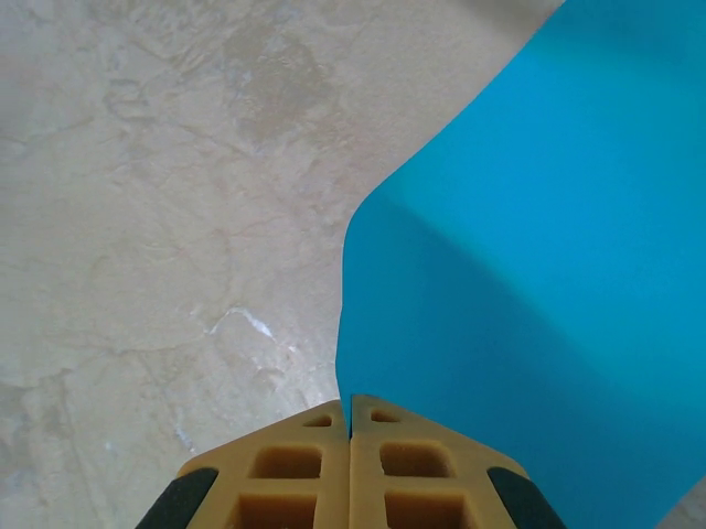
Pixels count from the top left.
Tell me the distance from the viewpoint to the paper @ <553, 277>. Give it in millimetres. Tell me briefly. Approximately 111 millimeters.
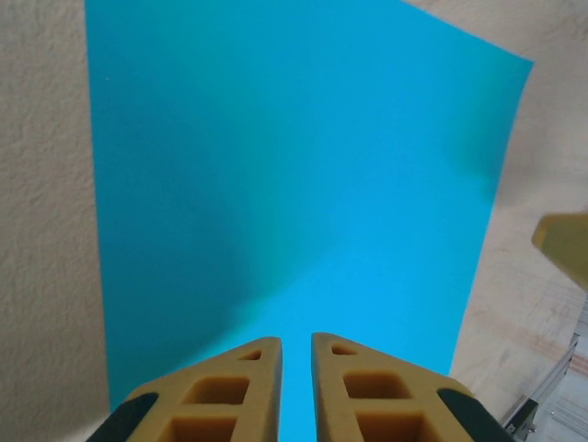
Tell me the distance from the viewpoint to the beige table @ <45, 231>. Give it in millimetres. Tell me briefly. Approximately 65 millimeters.
